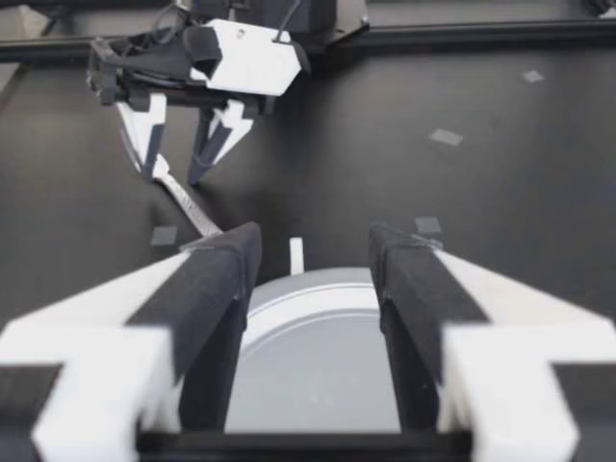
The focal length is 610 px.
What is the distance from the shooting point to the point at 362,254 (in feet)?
1.517

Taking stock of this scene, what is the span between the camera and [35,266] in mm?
461

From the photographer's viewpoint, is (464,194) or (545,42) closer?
(464,194)

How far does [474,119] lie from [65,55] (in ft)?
1.577

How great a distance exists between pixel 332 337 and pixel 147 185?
23.7 centimetres

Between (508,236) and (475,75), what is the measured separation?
0.275 metres

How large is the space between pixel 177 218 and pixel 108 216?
0.059 metres

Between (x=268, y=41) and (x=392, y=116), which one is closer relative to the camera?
(x=268, y=41)

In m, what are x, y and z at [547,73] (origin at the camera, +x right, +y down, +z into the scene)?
(0.270, -0.185, 0.681)

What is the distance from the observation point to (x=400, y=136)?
0.590 m

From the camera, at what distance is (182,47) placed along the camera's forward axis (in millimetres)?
414

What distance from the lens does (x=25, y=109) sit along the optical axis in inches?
25.31

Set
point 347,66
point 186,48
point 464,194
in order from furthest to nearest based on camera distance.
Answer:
point 347,66 > point 464,194 > point 186,48

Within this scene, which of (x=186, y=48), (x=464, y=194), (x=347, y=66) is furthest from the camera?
(x=347, y=66)

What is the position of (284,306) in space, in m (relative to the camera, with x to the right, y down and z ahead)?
(-0.014, 0.044, 0.408)

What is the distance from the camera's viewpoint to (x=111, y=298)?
0.078m

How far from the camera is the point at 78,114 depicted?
634 mm

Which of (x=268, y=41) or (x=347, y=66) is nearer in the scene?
(x=268, y=41)

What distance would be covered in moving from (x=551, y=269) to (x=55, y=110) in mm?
506

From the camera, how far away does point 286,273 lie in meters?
0.449

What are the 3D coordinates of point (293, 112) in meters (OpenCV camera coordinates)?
(-0.012, -0.131, 0.627)

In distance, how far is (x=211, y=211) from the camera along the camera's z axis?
0.507 meters

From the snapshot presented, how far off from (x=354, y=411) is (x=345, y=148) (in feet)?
0.935
